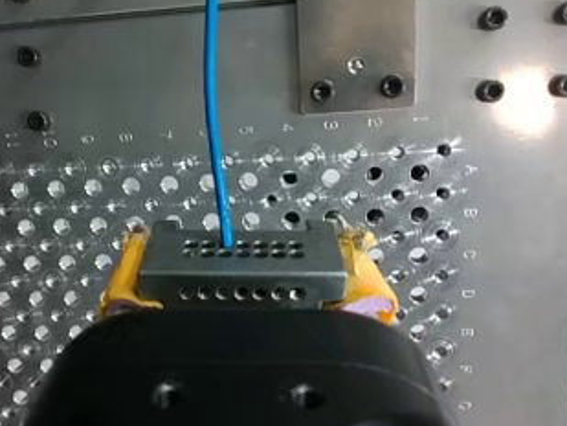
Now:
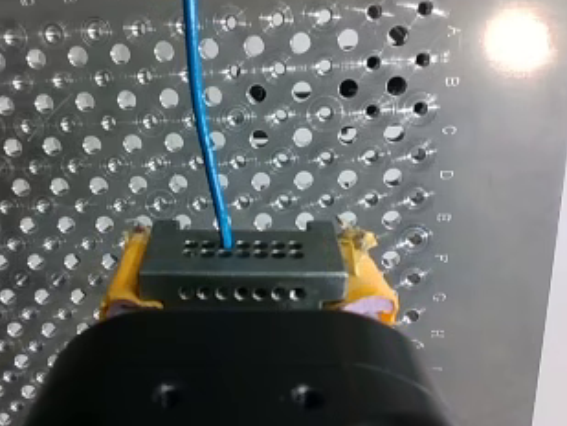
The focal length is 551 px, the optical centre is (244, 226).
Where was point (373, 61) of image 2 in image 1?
[397, 193]
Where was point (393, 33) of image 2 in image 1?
[414, 171]
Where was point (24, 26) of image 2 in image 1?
[84, 159]
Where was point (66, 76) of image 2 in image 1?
[120, 202]
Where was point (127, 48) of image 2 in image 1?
[175, 180]
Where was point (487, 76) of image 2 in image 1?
[502, 208]
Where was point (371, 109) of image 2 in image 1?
[395, 233]
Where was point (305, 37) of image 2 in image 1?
[335, 173]
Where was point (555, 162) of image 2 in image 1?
out of view
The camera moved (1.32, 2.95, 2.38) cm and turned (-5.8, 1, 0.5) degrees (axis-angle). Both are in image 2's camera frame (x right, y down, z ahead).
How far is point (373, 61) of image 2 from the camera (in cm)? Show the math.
In image 1: (397, 193)
Lens distortion: small
Without the rotation = (397, 193) rotated by (5.8, -1, -0.5) degrees = (388, 135)
Disparity in y = 135 - 61 = 74 px
Pixels from centre = 135 - 226 = -91 px
Depth = (focal length × move down - pixels from centre × move ahead) / disparity = (551 × 2.95 - (-91) × 2.38) / 74 = (1625.45 - (-216.58)) / 74 = 1842.03 / 74 = 24.9 cm
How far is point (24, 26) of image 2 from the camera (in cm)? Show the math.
In image 1: (84, 159)
Lens distortion: small
Without the rotation = (84, 159) rotated by (5.8, -1, -0.5) degrees = (70, 102)
Disparity in y = 102 - 26 = 76 px
Pixels from centre = 102 - 226 = -124 px
Depth = (focal length × move down - pixels from centre × move ahead) / disparity = (551 × 2.95 - (-124) × 2.38) / 76 = (1625.45 - (-295.12)) / 76 = 1920.57 / 76 = 25.3 cm
